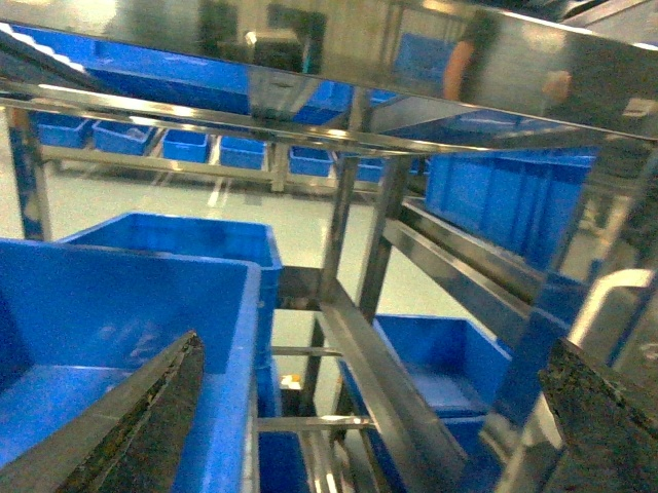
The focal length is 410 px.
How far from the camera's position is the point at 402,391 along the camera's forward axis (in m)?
0.590

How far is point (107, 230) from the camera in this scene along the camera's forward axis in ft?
2.537

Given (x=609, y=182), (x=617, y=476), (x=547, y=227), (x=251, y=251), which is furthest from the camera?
(x=251, y=251)

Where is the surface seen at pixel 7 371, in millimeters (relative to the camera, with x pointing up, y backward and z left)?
(-148, -525, 425)

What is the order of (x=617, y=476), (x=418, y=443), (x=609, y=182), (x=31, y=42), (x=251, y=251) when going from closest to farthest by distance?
(x=617, y=476), (x=609, y=182), (x=31, y=42), (x=418, y=443), (x=251, y=251)

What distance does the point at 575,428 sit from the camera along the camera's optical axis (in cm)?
8.7

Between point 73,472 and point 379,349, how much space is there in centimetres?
66.1

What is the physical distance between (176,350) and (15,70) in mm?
410

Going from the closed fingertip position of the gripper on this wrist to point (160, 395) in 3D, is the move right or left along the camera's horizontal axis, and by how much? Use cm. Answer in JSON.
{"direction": "left", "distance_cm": 4.3}

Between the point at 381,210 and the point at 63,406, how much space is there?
2.236 ft

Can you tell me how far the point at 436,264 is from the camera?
671mm

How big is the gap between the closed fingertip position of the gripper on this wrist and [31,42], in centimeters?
45.2

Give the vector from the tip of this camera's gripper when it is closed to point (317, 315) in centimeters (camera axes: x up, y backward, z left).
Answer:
(-12.8, -93.7, 6.4)

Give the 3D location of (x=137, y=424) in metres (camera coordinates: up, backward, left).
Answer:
(-0.029, -0.071, 0.035)

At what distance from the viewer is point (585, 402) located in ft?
0.275

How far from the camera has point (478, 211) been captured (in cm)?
82.8

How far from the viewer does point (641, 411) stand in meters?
0.075

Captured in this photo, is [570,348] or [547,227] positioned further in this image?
[547,227]

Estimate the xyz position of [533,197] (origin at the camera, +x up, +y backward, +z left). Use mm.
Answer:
(93, -660, -310)

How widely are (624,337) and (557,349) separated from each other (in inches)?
7.15

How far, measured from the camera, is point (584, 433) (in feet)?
0.278

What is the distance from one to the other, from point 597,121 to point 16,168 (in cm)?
99.1

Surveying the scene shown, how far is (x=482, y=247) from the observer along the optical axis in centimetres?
63.1

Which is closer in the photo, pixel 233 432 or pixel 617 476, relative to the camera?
pixel 617 476

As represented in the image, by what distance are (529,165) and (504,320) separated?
1.036 feet

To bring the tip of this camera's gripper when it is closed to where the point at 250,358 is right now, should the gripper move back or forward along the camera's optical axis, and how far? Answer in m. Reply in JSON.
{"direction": "forward", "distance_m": 0.213}

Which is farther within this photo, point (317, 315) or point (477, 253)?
point (317, 315)
